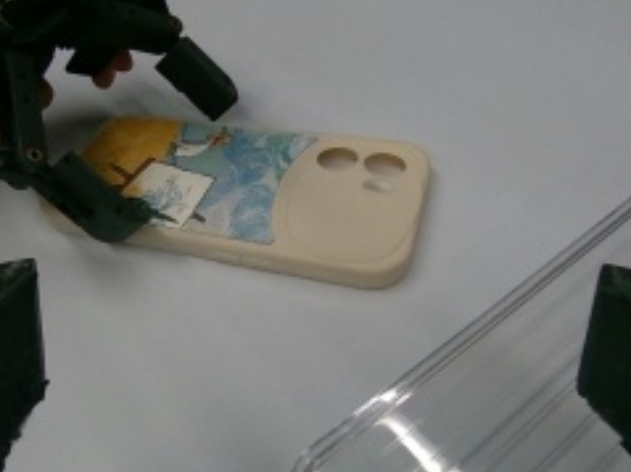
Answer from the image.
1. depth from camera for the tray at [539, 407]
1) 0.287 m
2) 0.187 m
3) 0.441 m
2
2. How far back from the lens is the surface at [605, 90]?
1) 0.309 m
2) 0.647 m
1
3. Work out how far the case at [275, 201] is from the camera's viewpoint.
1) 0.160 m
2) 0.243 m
2
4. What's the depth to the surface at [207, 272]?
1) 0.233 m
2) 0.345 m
1
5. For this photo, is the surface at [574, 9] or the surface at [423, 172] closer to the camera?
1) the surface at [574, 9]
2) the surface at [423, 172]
2
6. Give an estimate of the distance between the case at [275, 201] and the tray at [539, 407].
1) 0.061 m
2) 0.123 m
2
